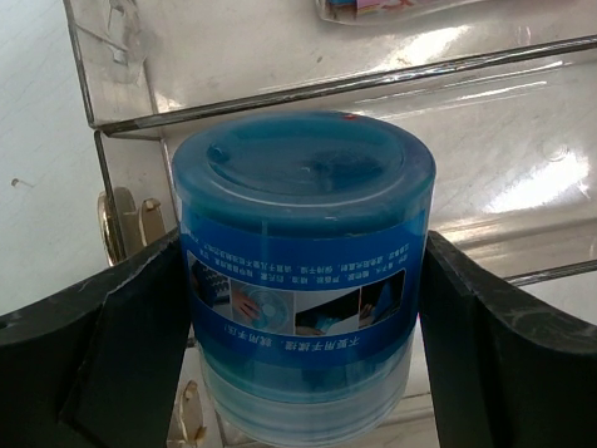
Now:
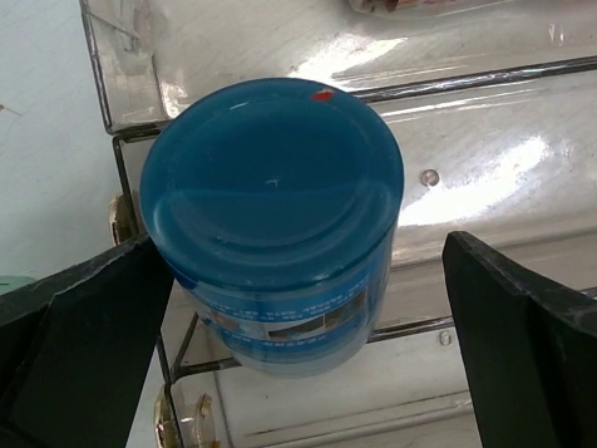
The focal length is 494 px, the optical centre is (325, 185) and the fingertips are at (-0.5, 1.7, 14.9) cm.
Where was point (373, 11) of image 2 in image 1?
[336, 18]
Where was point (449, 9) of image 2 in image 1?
[409, 13]
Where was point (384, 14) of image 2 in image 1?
[350, 21]
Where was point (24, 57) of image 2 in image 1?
[33, 134]
